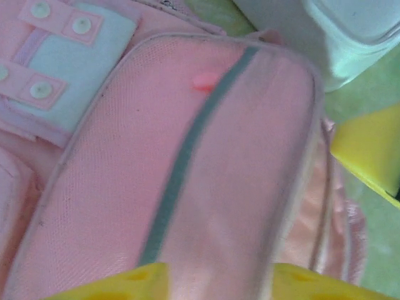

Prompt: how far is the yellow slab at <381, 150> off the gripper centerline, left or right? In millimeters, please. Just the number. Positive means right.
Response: 57

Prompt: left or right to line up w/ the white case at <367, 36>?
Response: right

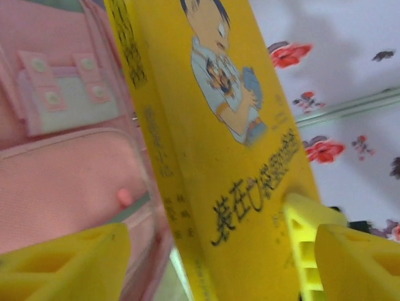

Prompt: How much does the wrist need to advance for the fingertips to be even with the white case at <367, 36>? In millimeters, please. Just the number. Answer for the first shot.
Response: 244

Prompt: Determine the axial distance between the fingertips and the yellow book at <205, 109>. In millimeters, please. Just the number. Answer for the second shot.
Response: 36

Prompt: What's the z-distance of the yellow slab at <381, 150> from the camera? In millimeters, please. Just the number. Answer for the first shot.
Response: 99

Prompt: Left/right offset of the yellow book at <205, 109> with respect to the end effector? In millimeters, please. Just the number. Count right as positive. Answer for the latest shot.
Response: -7

